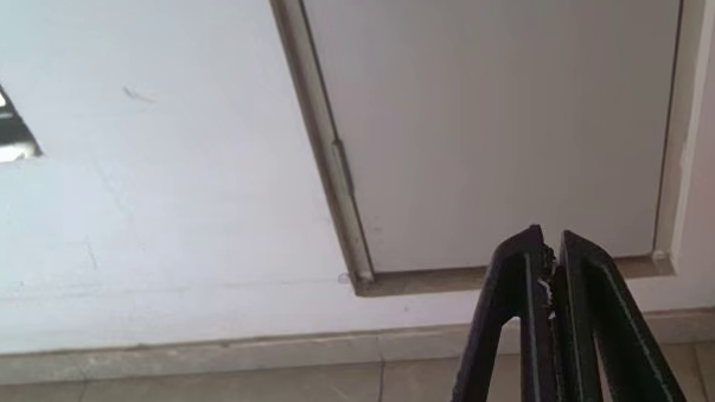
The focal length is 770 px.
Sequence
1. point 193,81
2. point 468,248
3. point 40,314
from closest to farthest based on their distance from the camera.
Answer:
1. point 193,81
2. point 468,248
3. point 40,314

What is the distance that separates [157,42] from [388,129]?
1.114ft

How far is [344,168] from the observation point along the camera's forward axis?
49.97 inches

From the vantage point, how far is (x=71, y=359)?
1.615 metres

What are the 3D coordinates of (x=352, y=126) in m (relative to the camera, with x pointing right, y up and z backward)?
(0.000, 0.113, -1.211)

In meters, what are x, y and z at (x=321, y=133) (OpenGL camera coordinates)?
(-0.047, 0.103, -1.224)

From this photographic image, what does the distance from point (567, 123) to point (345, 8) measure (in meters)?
0.366

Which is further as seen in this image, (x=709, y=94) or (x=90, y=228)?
(x=90, y=228)

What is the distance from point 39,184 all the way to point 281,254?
15.23 inches

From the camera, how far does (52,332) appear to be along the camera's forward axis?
158.1 centimetres

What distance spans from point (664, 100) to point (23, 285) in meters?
1.155

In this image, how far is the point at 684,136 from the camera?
3.753 ft

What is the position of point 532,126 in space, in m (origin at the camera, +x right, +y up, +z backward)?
(0.271, 0.116, -1.173)

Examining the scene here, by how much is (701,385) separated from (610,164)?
476mm

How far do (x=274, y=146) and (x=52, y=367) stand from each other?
2.488 ft

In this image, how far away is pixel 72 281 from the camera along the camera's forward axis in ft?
4.830

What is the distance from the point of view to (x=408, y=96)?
1164mm

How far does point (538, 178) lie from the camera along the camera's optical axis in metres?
1.237

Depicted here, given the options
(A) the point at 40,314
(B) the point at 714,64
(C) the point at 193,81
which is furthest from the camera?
(A) the point at 40,314

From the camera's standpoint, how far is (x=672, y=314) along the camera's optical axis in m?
1.372

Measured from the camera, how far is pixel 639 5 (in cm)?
103.0

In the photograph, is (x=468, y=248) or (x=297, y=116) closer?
(x=297, y=116)
